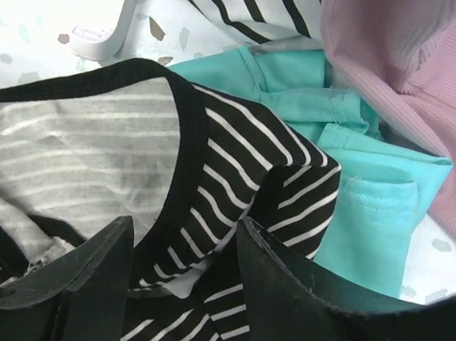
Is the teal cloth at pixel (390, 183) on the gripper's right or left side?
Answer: right
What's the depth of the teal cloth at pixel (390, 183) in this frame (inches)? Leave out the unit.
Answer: 7.2
